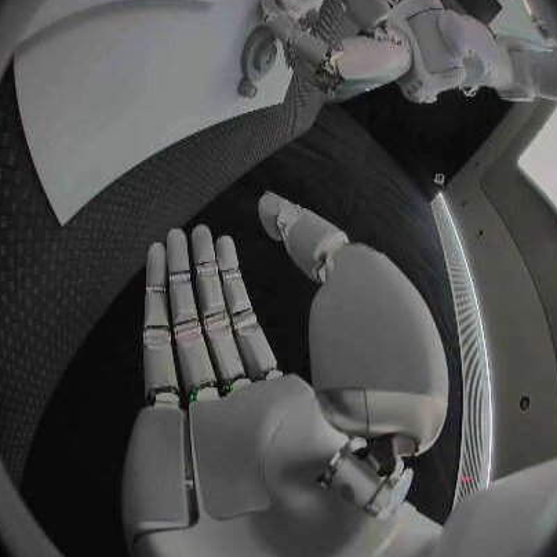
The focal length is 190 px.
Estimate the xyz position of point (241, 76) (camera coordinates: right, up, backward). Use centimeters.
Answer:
(-4.7, 19.9, -17.3)

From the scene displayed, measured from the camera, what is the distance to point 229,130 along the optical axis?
9.33 inches

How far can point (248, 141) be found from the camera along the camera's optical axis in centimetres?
30.9

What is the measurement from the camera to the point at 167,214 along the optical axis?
22.3 cm

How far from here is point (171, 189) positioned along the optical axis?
20.3 centimetres

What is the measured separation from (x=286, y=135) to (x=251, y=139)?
20.7 cm

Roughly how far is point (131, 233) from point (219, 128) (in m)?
0.159

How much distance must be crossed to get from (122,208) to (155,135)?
0.068 metres

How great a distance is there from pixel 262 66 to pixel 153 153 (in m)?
0.155

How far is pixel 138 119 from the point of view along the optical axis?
103mm

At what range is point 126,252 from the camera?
0.592 ft

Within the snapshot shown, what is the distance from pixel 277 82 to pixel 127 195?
274mm

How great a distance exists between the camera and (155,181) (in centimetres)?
16.9

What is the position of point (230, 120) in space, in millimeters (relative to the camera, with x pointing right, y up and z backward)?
(-70, 182, -225)

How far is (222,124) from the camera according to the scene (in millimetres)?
215

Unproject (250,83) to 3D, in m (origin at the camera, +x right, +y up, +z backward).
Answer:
(-0.038, 0.197, -0.182)

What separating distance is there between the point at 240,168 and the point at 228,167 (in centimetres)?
5.4

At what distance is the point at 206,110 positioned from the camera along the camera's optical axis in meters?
0.167
